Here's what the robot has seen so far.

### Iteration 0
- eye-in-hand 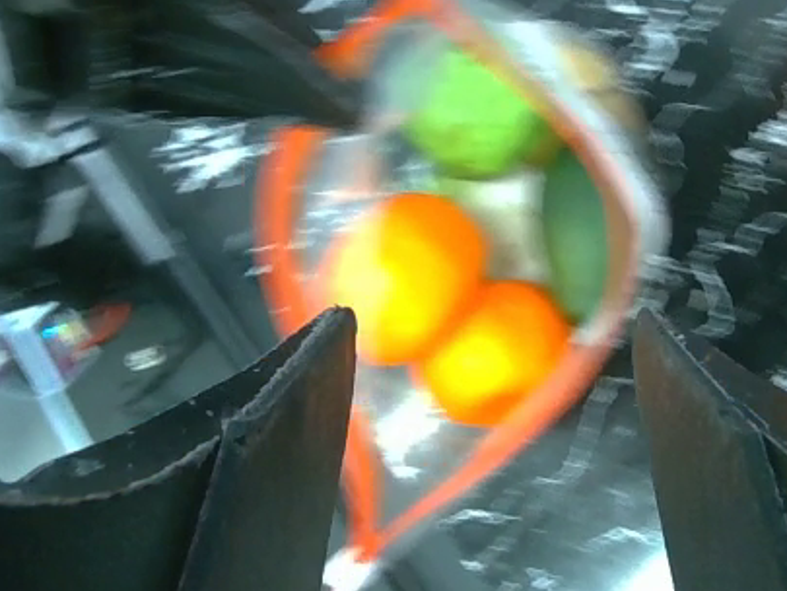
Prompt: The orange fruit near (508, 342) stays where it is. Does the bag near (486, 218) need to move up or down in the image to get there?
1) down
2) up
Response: 1)


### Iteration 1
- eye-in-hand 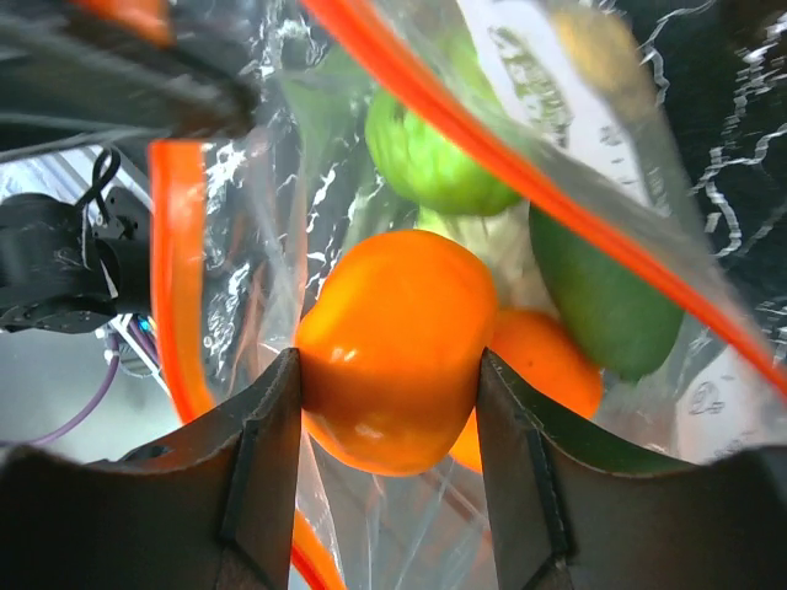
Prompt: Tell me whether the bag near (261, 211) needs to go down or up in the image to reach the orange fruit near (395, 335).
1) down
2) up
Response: 1)

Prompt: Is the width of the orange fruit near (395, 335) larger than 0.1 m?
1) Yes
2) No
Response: 2)

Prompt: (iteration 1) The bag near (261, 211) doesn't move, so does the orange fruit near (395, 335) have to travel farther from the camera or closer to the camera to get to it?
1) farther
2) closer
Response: 1)

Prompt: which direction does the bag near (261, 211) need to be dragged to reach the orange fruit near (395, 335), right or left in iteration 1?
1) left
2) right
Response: 2)

